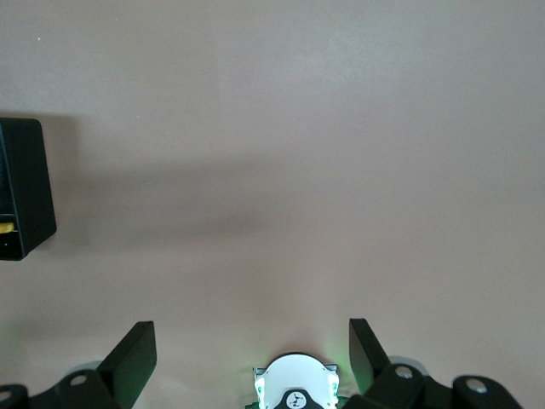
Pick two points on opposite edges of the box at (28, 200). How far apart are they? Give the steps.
Actual span ≈ 23.3 cm
Edges: (28, 118), (28, 253)
Apparent span = 253 − 118 = 135 px
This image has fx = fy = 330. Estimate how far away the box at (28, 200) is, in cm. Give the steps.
Distance = focal length × actual span / apparent span = 330 × 23.3 / 135 = 57.0 cm
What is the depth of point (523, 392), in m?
0.736
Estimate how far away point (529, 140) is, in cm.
57.4
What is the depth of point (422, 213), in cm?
62.0
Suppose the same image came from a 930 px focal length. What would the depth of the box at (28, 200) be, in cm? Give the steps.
Distance = focal length × actual span / apparent span = 930 × 23.3 / 135 = 160.5 cm
